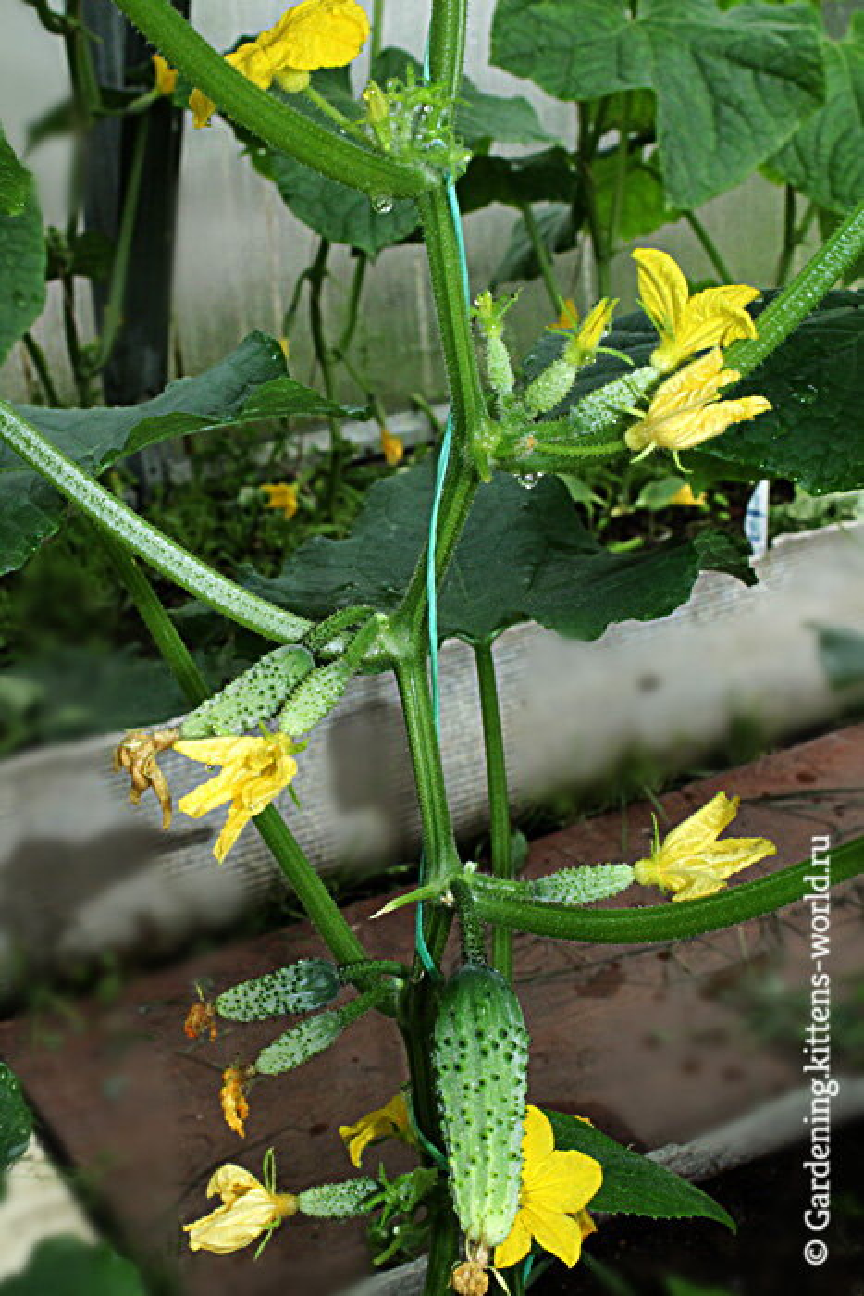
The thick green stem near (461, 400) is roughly 0.3 in across.
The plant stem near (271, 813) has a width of 0.3 in.
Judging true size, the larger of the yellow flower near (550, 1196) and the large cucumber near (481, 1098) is the large cucumber.
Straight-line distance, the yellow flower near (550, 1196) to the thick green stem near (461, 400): 9.9 in.
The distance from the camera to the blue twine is 23.5 in.
